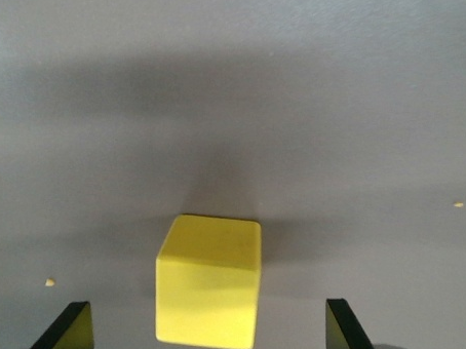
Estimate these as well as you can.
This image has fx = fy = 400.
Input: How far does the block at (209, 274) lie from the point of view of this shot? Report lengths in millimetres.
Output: about 191 mm
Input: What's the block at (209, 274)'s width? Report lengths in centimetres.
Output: about 5.2 cm
